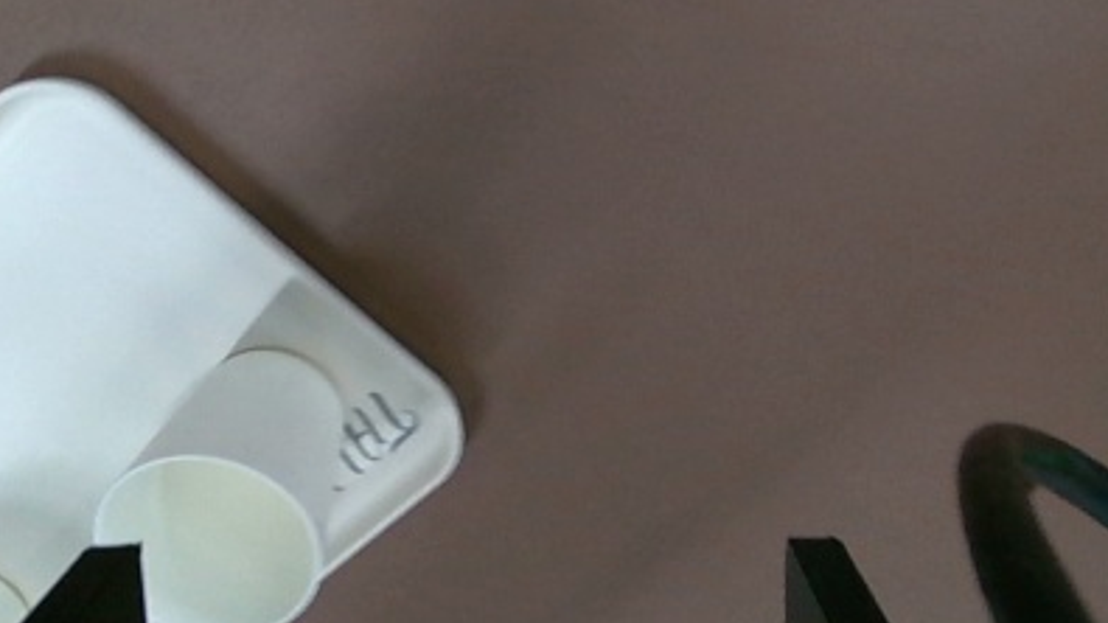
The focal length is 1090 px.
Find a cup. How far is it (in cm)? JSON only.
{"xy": [223, 500], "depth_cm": 36.7}
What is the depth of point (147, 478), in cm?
36.1
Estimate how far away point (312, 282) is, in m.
0.404
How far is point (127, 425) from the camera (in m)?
0.441
